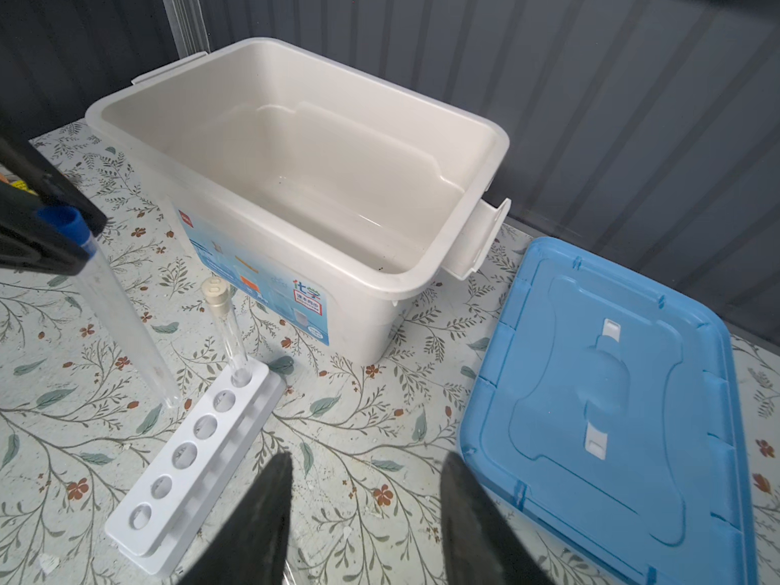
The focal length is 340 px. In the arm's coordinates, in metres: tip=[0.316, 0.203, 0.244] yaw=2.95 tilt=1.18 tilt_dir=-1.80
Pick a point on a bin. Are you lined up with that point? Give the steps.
Bin: at (361, 322)
Where the gripper would land if it went straight down: (334, 548)
Offset right in the image ≈ 0.010 m
Offset up in the image ≈ 0.130 m
Image right, in the arm's axes = (cos(yaw), sin(yaw)) = (cos(2.95), sin(2.95)) = (-0.982, 0.190)
Image up, in the arm's axes = (-sin(yaw), cos(yaw)) = (-0.190, -0.982)
Move = offset right × image right + offset up × image up = 0.010 × (-0.982, 0.190) + 0.130 × (-0.190, -0.982) = (-0.035, -0.126) m
Target = tip + move = (0.316, 0.203) + (-0.035, -0.126) = (0.281, 0.077) m
Distance to move = √((-0.035)² + (-0.126)²) = 0.131 m
Lined up (within 0.02 m)? 0.131 ≥ 0.02, so no
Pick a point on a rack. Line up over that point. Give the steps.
Rack: at (163, 522)
Where the gripper would land if it went straight down: (334, 548)
Offset right in the image ≈ -0.118 m
Offset up in the image ≈ 0.010 m
Image right, in the arm's axes = (cos(yaw), sin(yaw)) = (cos(2.95), sin(2.95)) = (-0.982, 0.190)
Image up, in the arm's axes = (-sin(yaw), cos(yaw)) = (-0.190, -0.982)
Move = offset right × image right + offset up × image up = -0.118 × (-0.982, 0.190) + 0.010 × (-0.190, -0.982) = (0.114, -0.032) m
Target = tip + move = (0.316, 0.203) + (0.114, -0.032) = (0.430, 0.171) m
Distance to move = √(0.114² + (-0.032)²) = 0.118 m
Lined up before moving (within 0.02 m)? 0.118 ≥ 0.02, so no
